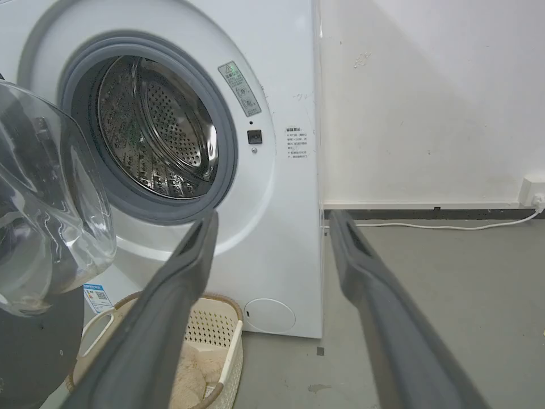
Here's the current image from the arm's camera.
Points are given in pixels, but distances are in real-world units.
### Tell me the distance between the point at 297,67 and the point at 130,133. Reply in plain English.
They're about 48.4 cm apart.

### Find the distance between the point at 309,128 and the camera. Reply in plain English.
About 39.9 cm from the camera.

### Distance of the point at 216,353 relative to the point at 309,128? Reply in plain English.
My estimate is 49.2 cm.

